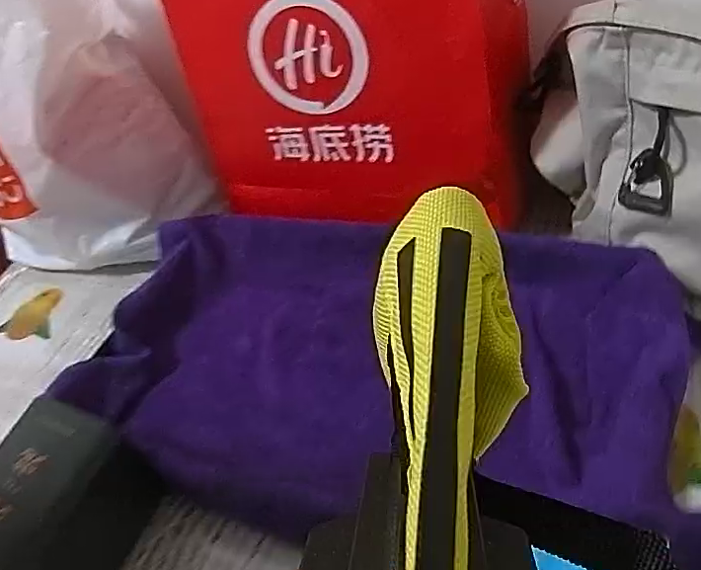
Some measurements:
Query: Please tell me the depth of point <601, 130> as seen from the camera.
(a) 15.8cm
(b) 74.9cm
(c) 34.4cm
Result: c
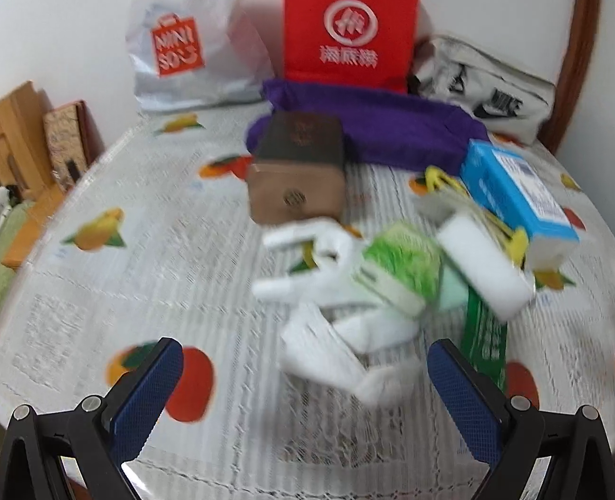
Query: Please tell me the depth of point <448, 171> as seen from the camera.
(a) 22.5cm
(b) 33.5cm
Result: b
